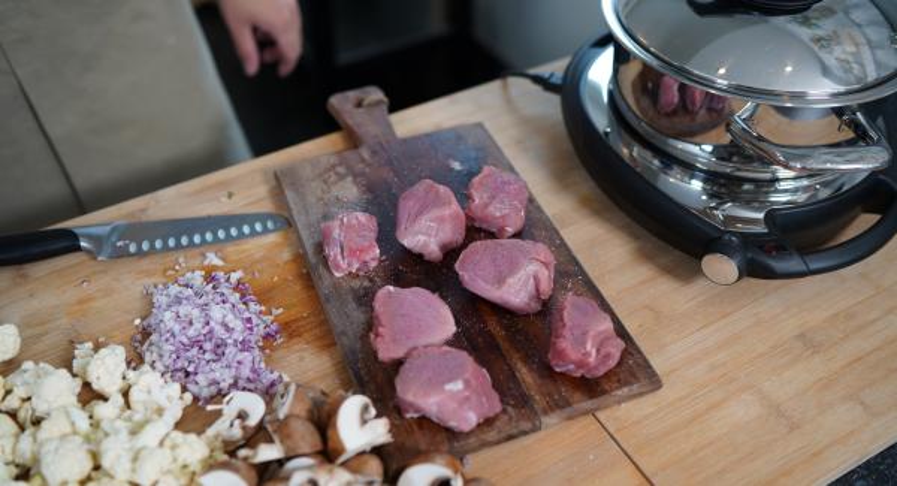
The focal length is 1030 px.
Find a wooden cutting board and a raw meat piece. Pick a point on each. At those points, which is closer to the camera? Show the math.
Wooden cutting board: at (405, 269), depth ≈ 94.4 cm
Raw meat piece: at (446, 388), depth ≈ 81.6 cm
Compare the depths: 81.6 < 94.4
Closer: raw meat piece
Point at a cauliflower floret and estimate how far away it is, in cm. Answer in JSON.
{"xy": [153, 392], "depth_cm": 83.9}
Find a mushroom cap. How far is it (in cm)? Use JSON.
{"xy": [355, 428], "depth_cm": 78.9}
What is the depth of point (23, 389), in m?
0.835
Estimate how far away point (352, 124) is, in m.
1.080
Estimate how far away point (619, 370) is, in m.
0.867
